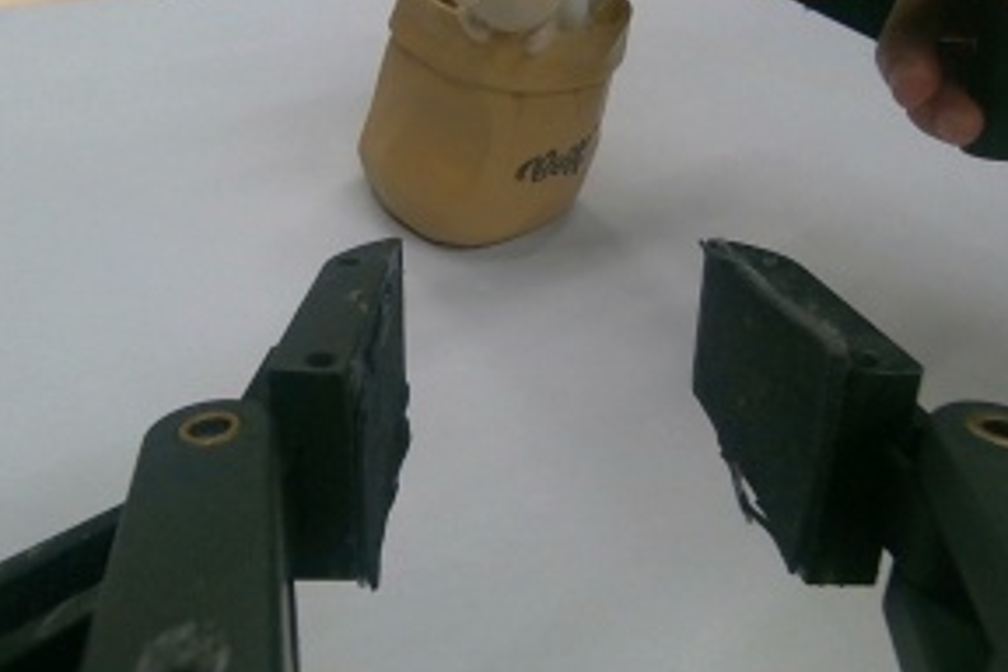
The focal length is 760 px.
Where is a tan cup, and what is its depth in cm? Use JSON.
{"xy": [477, 141], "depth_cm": 23.5}
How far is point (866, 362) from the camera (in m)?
0.073
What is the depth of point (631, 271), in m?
0.274
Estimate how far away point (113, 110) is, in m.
0.292
